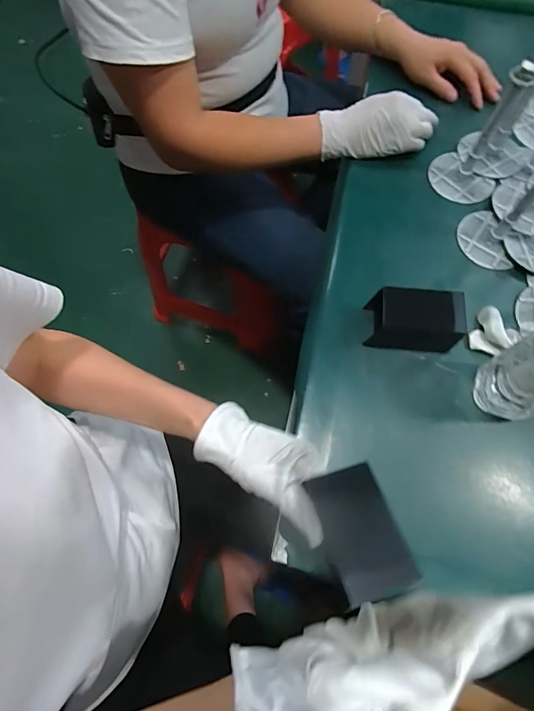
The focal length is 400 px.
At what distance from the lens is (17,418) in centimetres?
24.9

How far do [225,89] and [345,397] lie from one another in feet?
1.657

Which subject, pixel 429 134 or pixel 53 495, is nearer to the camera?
pixel 53 495

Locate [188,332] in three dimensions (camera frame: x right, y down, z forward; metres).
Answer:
(-0.267, -0.072, 1.338)

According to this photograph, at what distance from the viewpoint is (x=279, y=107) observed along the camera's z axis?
28.95 inches

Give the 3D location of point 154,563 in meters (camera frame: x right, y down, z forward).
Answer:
(-0.130, 0.240, 0.443)

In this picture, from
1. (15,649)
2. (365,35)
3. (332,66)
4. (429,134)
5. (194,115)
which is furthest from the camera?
(332,66)

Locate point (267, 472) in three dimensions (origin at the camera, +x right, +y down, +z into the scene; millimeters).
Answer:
(0, 100, 330)

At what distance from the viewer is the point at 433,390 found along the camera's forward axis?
1.608 feet

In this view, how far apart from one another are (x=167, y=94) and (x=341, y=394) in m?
0.431

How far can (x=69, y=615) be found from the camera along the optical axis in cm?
27.0

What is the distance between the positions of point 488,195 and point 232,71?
41.6 centimetres

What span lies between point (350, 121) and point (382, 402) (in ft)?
1.366

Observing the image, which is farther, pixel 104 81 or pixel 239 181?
pixel 239 181

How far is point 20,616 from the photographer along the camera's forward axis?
0.231 m

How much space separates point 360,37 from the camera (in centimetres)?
71.2

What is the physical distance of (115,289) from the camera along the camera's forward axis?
1381 millimetres

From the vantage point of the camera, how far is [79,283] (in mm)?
1389

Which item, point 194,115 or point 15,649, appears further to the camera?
point 194,115

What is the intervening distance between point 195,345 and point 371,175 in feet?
2.811

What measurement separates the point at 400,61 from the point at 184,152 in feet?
1.428

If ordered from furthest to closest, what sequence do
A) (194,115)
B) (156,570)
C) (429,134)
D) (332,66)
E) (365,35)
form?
(332,66) → (365,35) → (429,134) → (194,115) → (156,570)

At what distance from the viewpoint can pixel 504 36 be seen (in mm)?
862
